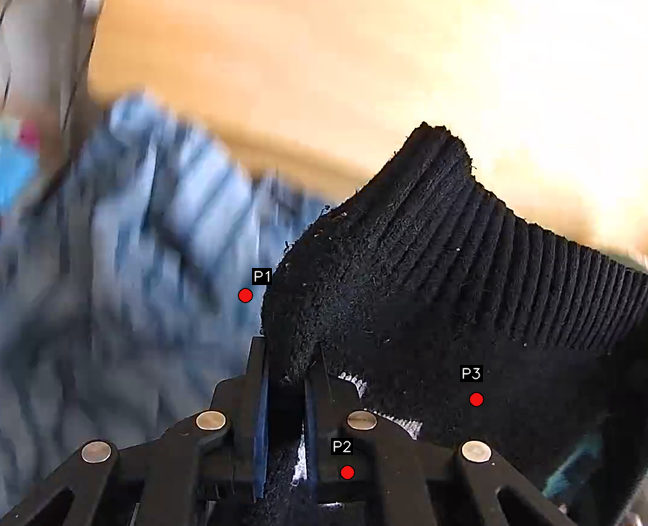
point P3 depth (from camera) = 20.6 centimeters
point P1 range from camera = 40.9 centimeters
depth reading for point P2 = 6.9 centimeters
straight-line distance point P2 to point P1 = 35.2 centimeters
